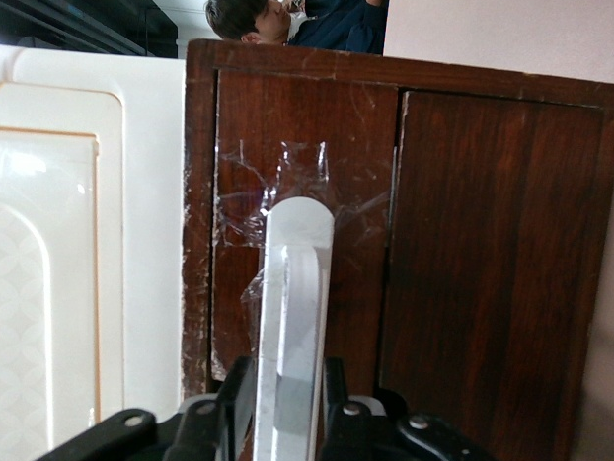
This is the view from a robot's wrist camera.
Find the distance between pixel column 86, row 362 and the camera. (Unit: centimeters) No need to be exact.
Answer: 19 centimeters
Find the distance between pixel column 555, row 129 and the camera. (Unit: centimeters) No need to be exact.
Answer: 18 centimeters
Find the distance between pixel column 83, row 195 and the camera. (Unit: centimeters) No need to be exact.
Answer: 18 centimeters
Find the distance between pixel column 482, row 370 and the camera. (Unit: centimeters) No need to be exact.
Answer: 19 centimeters
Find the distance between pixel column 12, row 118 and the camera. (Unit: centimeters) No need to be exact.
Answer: 17 centimeters
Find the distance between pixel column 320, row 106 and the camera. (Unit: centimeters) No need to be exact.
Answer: 17 centimeters
